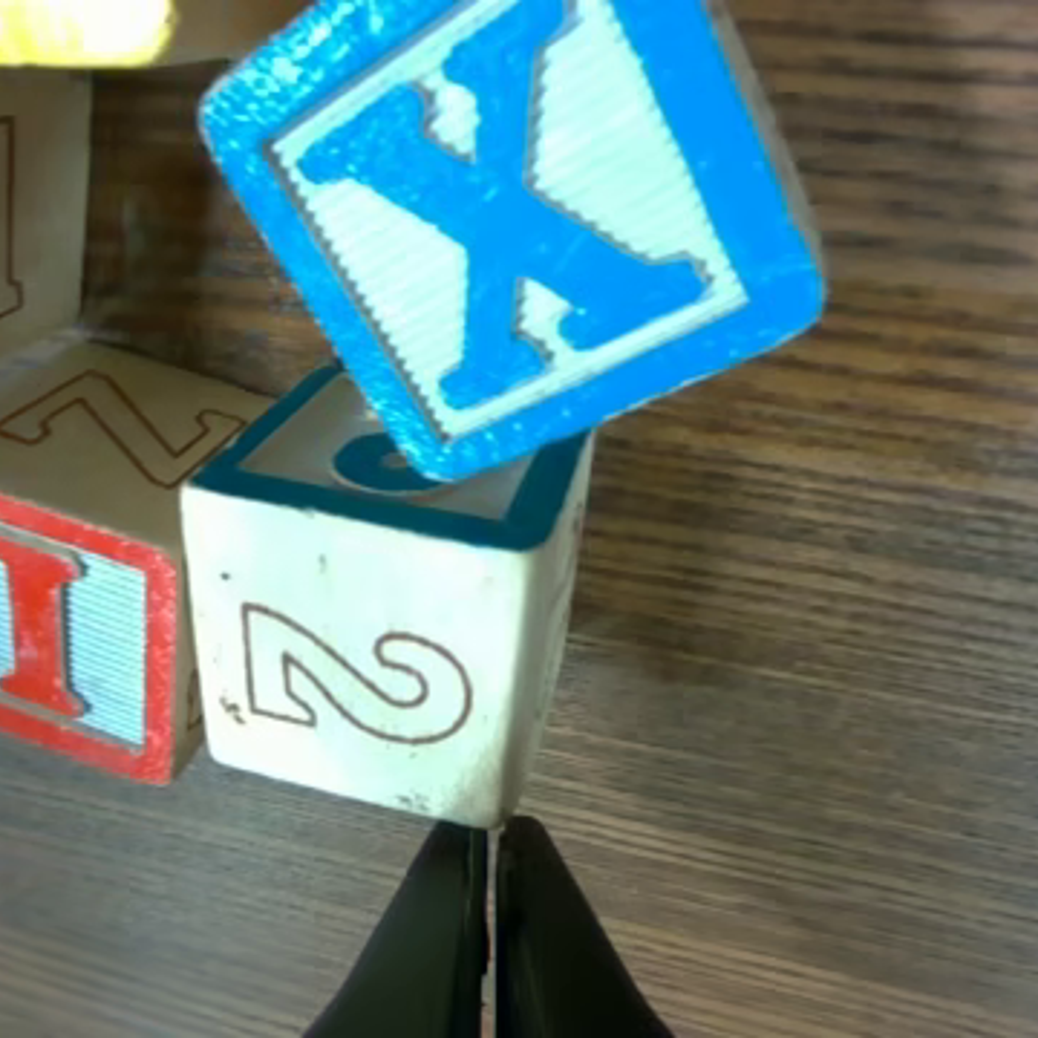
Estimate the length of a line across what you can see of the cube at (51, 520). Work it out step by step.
Real size ~ 4.0 cm
Endpoints: (8, 733), (87, 343)
Size in pixels = sqrt((87 - 8)**2 + (733 - 343)**2) = 398 px
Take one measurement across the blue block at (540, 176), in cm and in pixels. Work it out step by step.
Real size ~ 3.0 cm
Endpoints: (299, 283), (750, 84)
Size in pixels = sqrt((750 - 299)**2 + (283 - 84)**2) = 493 px
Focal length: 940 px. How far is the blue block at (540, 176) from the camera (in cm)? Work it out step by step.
Distance = focal length * real size / size in pixels = 940 * 3.0 / 493 = 5.7 cm
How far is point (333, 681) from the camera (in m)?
0.077
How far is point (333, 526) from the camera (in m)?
0.070
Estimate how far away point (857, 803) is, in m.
0.109
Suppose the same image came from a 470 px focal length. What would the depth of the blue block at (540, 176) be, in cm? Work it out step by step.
Distance = focal length * real size / size in pixels = 470 * 3.0 / 493 = 2.9 cm
